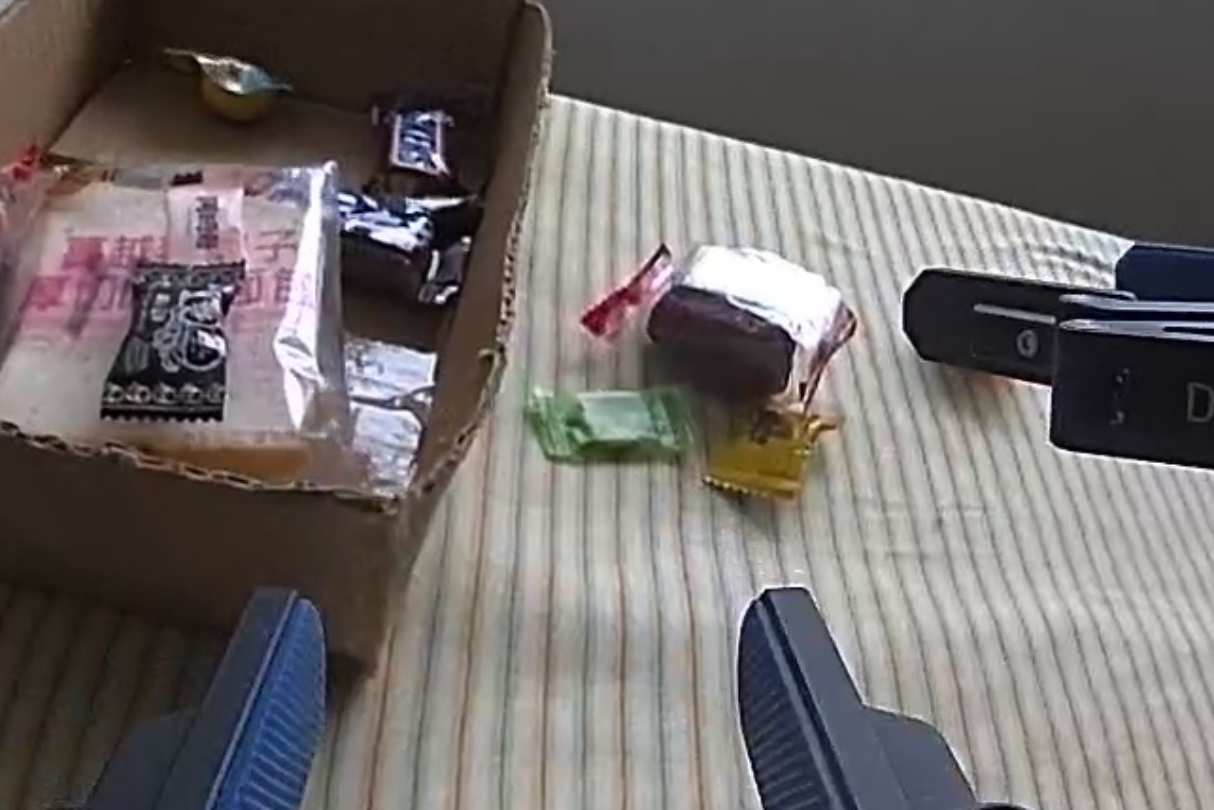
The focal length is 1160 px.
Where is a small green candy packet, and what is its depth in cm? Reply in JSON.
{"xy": [642, 421], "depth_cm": 33.8}
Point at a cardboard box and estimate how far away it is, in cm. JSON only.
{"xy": [65, 65], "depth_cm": 38.0}
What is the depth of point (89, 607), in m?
0.252
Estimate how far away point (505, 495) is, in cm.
31.0
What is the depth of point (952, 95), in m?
0.869
